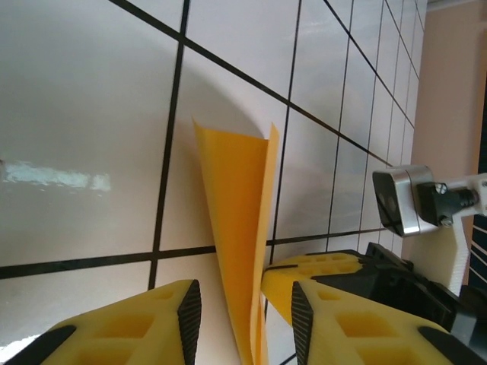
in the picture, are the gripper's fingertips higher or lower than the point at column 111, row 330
The gripper's fingertips are higher in the picture.
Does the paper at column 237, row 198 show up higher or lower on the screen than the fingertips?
The paper at column 237, row 198 is higher in the camera image.
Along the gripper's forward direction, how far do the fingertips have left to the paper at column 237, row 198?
Estimated 7.3 centimetres.
